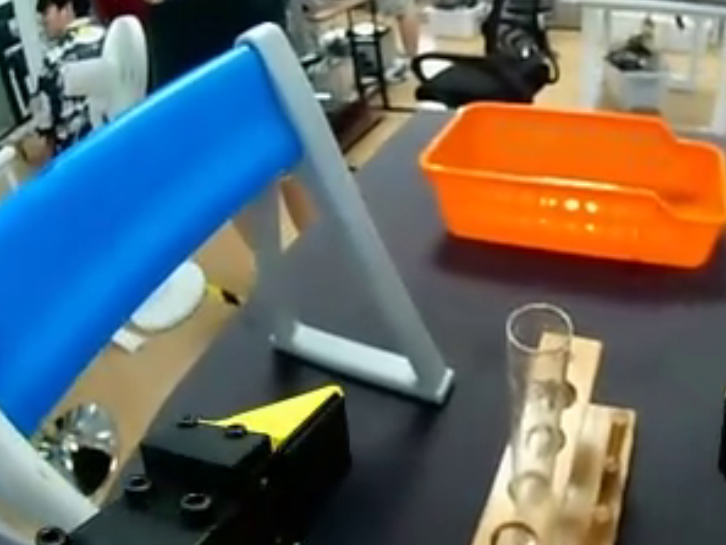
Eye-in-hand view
Estimate how far point 619,536 lies from point 600,270 in the physical scene. (in cm) Round it.

26 cm

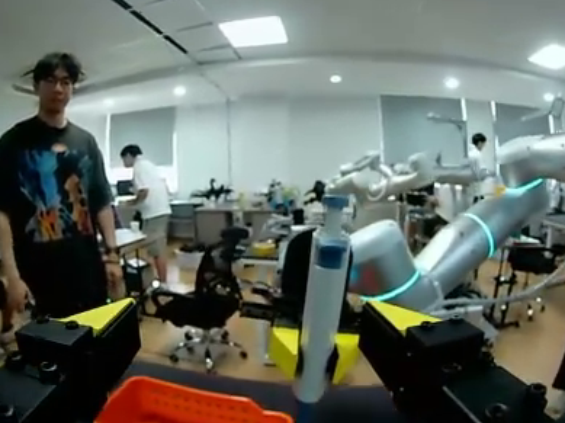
Estimate how far the pipette @ 320,308 lies from point 326,7 in the physical scene. (in cm) Round it.

278 cm

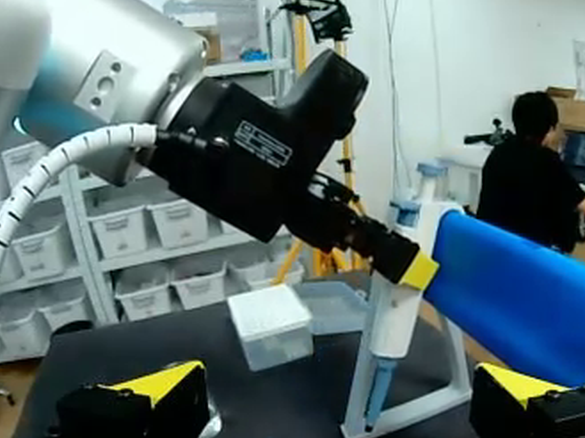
Estimate how far point 134,267 lies from point 73,36 in the physical scene. (in cm) Round it.

205 cm

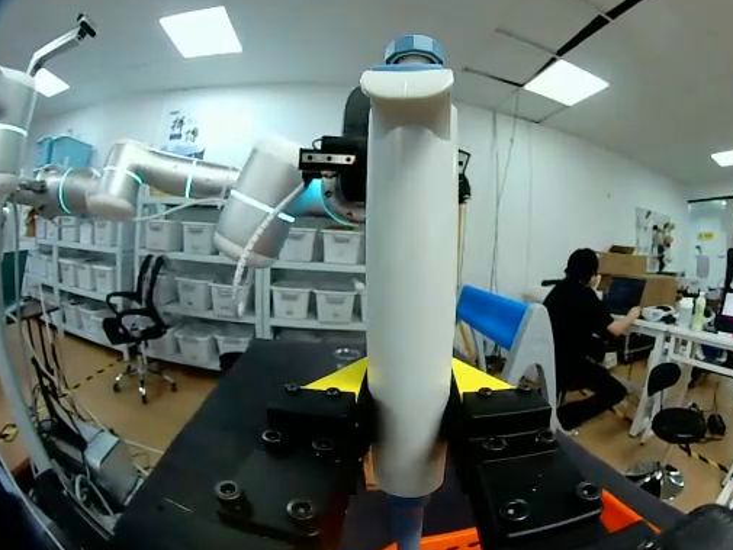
Estimate how far the pipette @ 410,273 lies from point 410,351 in the physical scene. (in cm) Round it.

2 cm

